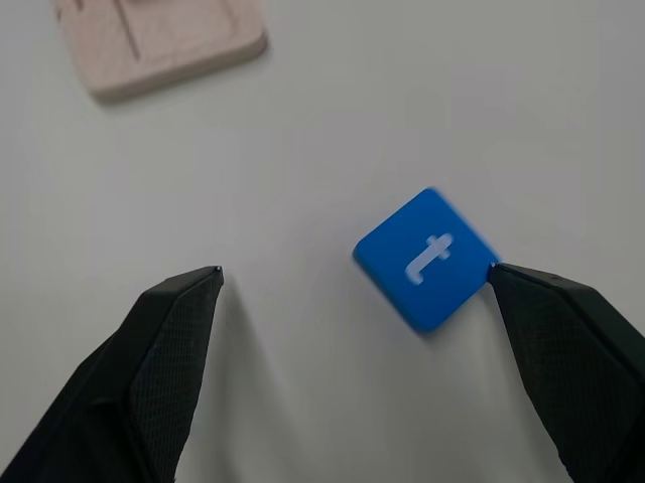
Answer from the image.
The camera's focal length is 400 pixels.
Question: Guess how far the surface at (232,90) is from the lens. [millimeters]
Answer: The depth is 128 millimeters.

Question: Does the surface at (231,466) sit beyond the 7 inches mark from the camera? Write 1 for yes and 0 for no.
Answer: 0

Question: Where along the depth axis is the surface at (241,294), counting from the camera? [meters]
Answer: About 0.107 meters.

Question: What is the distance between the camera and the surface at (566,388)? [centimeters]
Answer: Close to 7.2 centimeters.

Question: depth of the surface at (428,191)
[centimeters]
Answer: Depth: 11.0 centimeters.

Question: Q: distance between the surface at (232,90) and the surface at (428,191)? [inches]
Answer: Approximately 2.8 inches.

